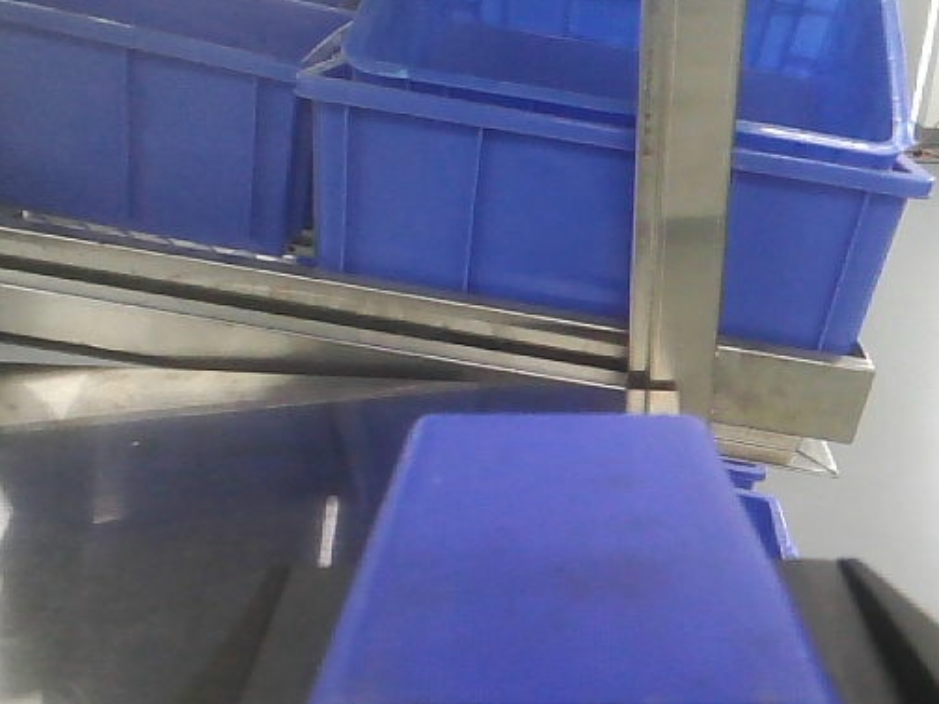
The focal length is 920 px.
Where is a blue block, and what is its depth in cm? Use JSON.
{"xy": [571, 663], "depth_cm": 7.3}
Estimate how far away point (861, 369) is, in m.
0.707
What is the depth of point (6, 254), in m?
0.709
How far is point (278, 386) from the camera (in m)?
0.674
